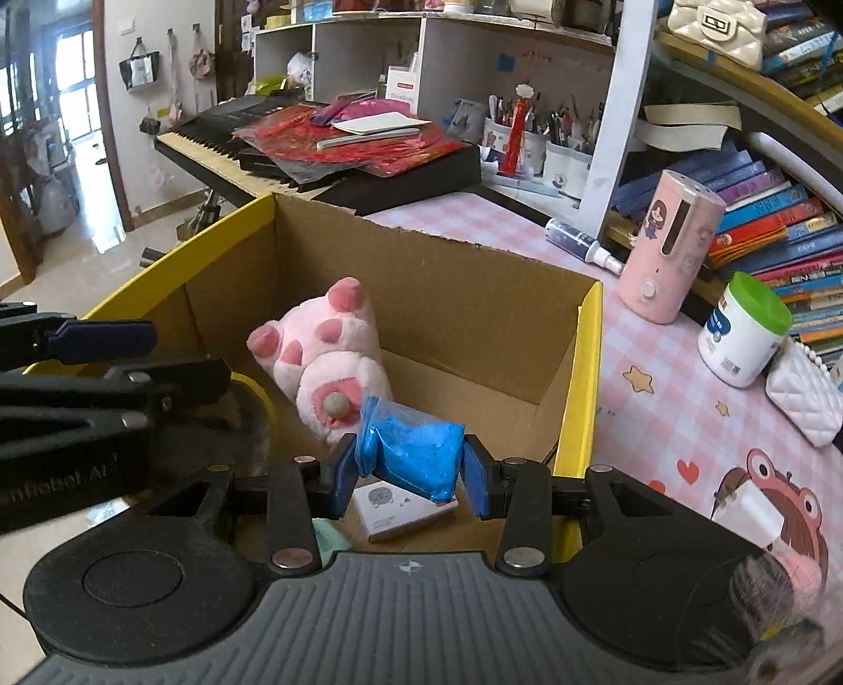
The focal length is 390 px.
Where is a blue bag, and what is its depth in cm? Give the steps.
Location: (409, 453)
Endpoints: (359, 433), (459, 466)
Span in pixels = √((459 - 359)² + (466 - 433)²) = 105 px
Actual span ≈ 3.7 cm
Distance = focal length · actual span / span in pixels = 390 · 3.7 / 105 = 13.7 cm
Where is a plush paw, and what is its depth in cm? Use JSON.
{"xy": [322, 353], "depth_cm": 22.8}
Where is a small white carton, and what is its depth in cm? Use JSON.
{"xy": [401, 509], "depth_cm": 21.1}
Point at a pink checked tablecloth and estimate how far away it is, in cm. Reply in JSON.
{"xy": [659, 390], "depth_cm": 31.9}
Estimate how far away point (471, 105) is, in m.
0.693
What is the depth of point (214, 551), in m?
0.054
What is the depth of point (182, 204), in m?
2.161
